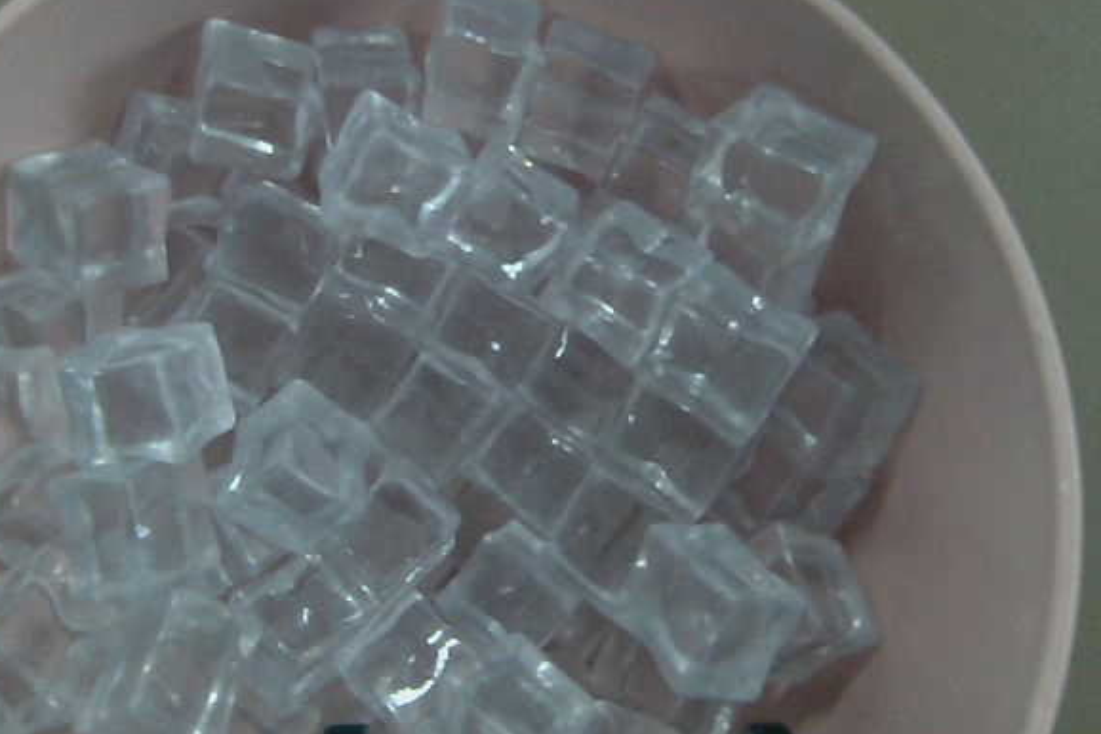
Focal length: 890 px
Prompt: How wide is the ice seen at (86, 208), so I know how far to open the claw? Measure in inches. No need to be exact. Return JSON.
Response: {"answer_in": 1}

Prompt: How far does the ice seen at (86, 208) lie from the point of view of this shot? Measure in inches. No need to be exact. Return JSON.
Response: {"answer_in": 6}

